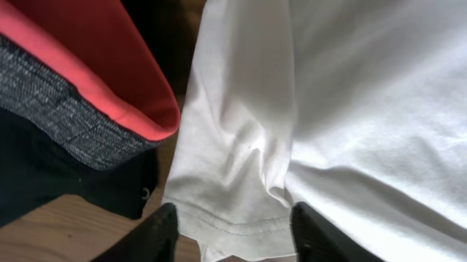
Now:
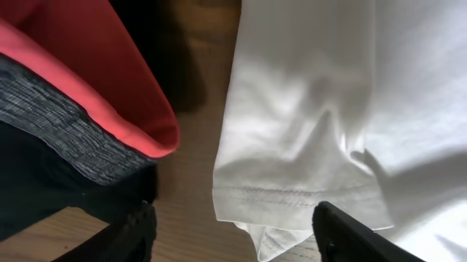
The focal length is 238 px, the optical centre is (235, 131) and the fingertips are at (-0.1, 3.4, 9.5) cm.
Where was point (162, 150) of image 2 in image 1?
[161, 132]
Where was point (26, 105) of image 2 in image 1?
[9, 80]
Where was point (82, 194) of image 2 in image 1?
[79, 180]
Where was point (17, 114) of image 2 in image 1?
[1, 92]
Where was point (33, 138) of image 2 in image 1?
[23, 120]
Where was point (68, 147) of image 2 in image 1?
[60, 129]
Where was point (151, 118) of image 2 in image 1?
[150, 99]
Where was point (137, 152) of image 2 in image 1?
[134, 134]
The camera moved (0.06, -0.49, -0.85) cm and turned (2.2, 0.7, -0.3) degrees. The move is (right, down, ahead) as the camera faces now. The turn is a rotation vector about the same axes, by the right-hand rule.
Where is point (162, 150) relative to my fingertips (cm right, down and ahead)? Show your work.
In image 1: (161, 132)
Lens distortion: small
With the camera's turn undone = (161, 132) rotated by (-2.2, -0.7, 0.3) degrees = (158, 141)
Parallax in y = 141 - 150 = -9 px, too small to triangulate
Depth ≈ 11.8 cm
Right of the camera = (x - centre x) · depth / focal length = (162 - 235) · 11.8 / 238 = -3.6 cm
Down from the camera = (y - centre y) · depth / focal length = (150 - 131) · 11.8 / 238 = 0.9 cm
From the fingertips = (right, down, depth) - fingertips = (-3.6, 0.9, 11.8) - (-0.1, 3.4, 9.5) = (-3.5, -2.5, 2.3) cm
Between the fingers? no
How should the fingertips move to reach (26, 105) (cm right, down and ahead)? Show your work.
In image 1: (9, 80)
Lens distortion: small
With the camera's turn undone = (9, 80) rotated by (-2.2, -0.7, 0.3) degrees = (5, 88)
Parallax in x = 5 - 26 = -21 px
Pixels from centre = 5 - 235 = -230 px
Depth = (focal length · move right - pixels from centre · move ahead) / parallax = (238 · 0.06 - (-230) · (-0.85)) / (-21) = (14.28 - 195.5) / (-21) = -181.22 / (-21) = 8.6 cm
Right of the camera = (x - centre x) · depth / focal length = (26 - 235) · 8.6 / 238 = -7.6 cm
Down from the camera = (y - centre y) · depth / focal length = (105 - 131) · 8.6 / 238 = -0.9 cm
From the fingertips = (right, down, depth) - fingertips = (-7.6, -0.9, 8.6) - (-0.1, 3.4, 9.5) = (-7.5, -4.3, -0.9) cm
Between the fingers? no
